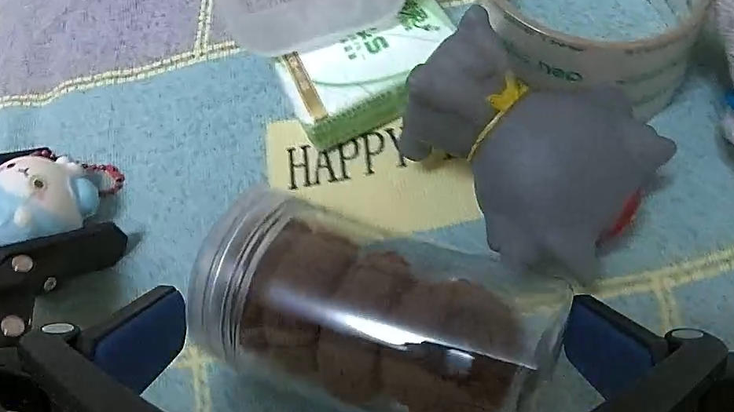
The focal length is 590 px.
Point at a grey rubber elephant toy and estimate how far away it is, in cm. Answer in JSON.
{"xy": [559, 165], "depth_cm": 14.4}
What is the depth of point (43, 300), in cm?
20.0
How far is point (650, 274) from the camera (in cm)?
16.7
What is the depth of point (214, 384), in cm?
17.6
